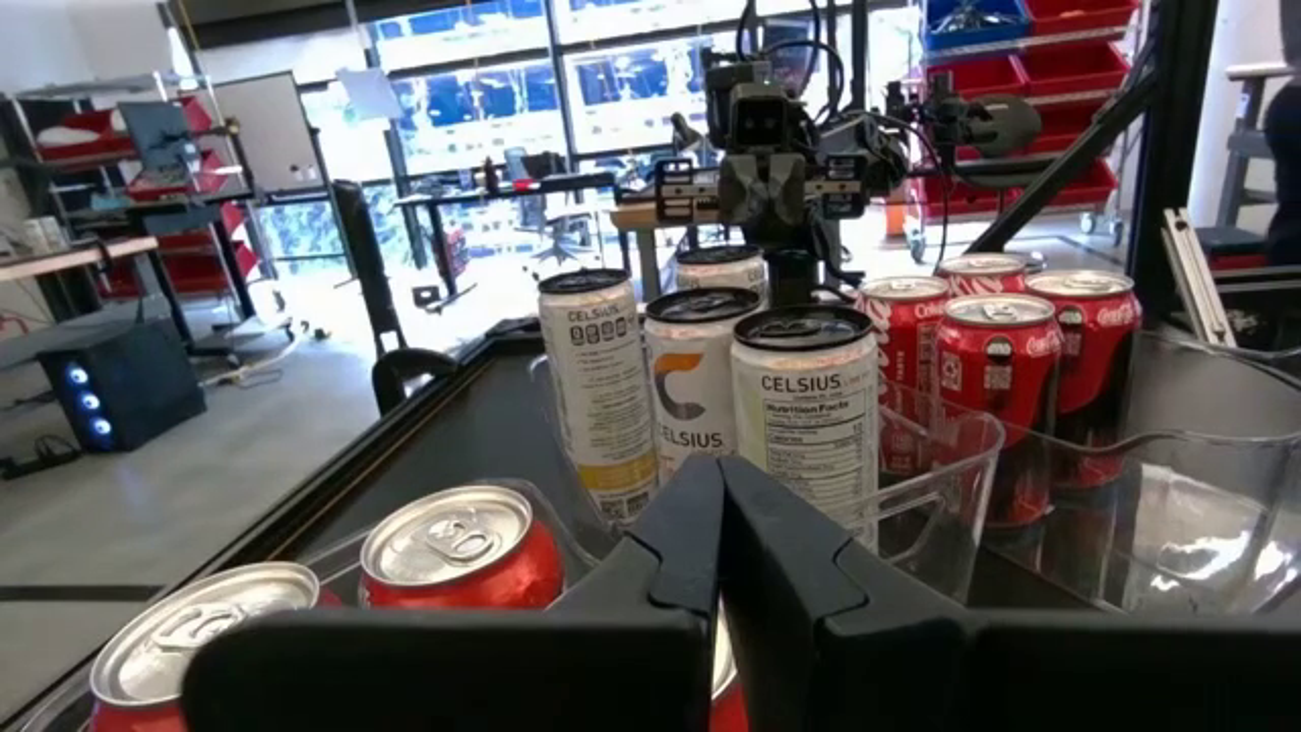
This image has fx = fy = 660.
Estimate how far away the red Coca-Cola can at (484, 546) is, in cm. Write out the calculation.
Actual size ≈ 6.8 cm
Edges: (364, 546), (555, 546)
Size in pixels = 555 − 364 = 191 px
Depth = focal length × actual size ÷ size in pixels = 660 × 6.8 ÷ 191 = 23.5 cm
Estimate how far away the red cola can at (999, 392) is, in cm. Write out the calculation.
Actual size ≈ 13.3 cm
Edges: (999, 295), (999, 527)
Size in pixels = 527 − 295 = 232 px
Depth = focal length × actual size ÷ size in pixels = 660 × 13.3 ÷ 232 = 37.8 cm
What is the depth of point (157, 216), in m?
3.132
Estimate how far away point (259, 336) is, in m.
3.830
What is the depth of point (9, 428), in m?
3.277
